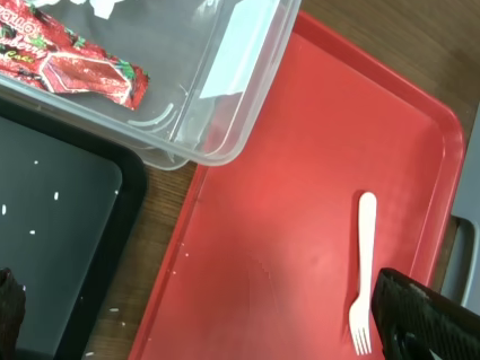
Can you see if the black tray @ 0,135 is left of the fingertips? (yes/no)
yes

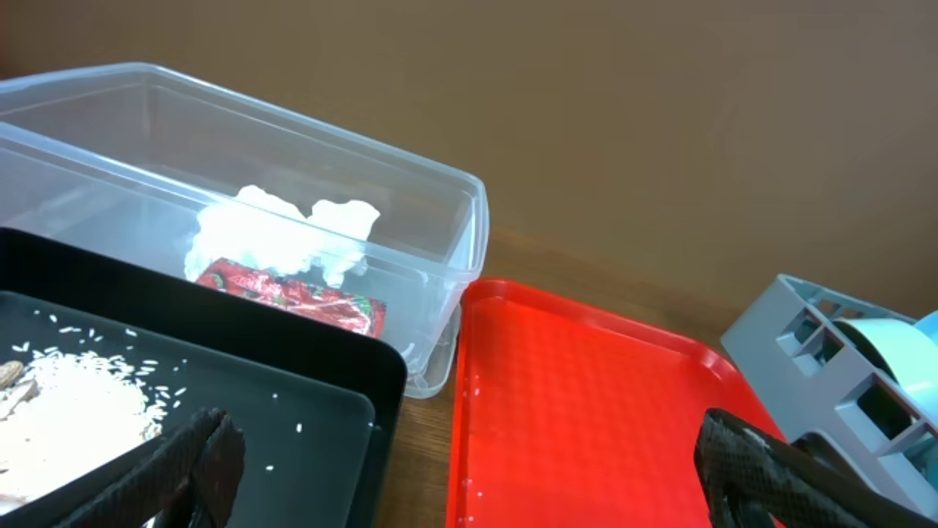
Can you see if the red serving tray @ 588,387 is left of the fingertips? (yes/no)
no

